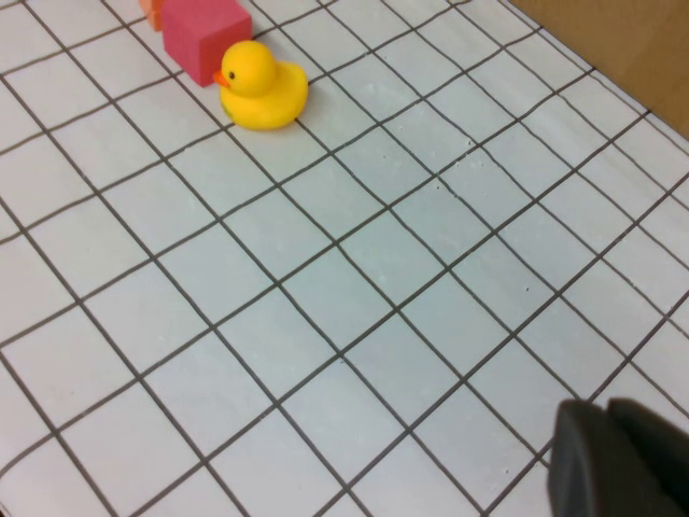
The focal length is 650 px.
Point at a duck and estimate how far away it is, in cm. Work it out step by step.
Location: (261, 83)
Edge pixels: (220, 66), (298, 114)
Span in pixels = sqrt((298 - 220)**2 + (114 - 66)**2) = 92 px
True span ~ 4.9 cm
Depth = focal length * true span / span in pixels = 650 * 4.9 / 92 = 34.6 cm
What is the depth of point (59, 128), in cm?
35.5
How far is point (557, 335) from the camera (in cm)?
34.4
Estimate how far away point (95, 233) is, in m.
0.328
